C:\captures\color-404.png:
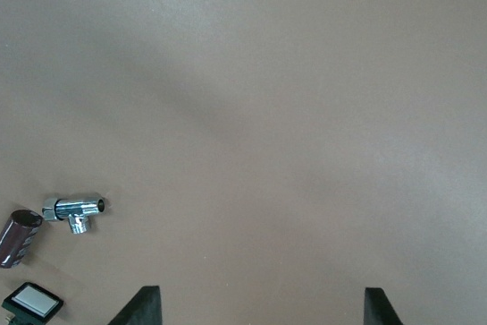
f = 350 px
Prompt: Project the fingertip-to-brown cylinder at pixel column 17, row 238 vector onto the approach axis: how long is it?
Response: 20.3 cm.

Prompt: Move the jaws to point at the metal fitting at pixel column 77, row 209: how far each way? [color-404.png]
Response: Left: 21.0 cm and up: 0.8 cm.

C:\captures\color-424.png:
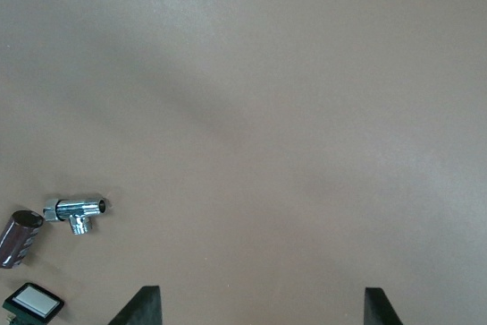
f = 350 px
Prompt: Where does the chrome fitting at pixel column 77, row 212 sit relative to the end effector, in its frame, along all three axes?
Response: Left: 21.0 cm, up: 0.5 cm and forward: 20.3 cm.

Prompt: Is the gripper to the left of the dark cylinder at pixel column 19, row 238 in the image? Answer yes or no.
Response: No.

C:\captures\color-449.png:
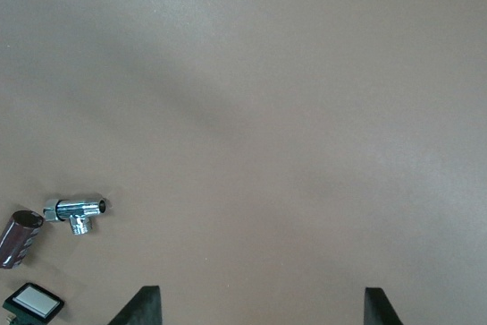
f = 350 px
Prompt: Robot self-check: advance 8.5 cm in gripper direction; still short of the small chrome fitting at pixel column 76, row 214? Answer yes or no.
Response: Yes.

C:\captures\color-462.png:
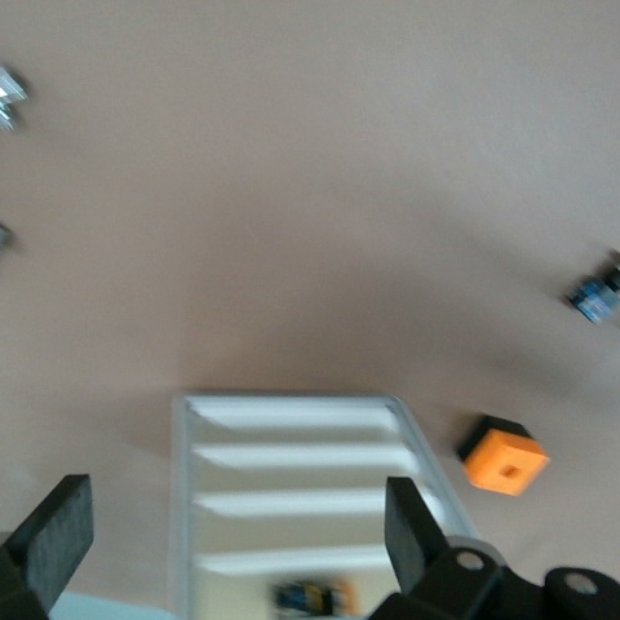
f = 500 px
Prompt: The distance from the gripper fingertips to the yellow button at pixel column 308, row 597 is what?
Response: 34.9 cm.

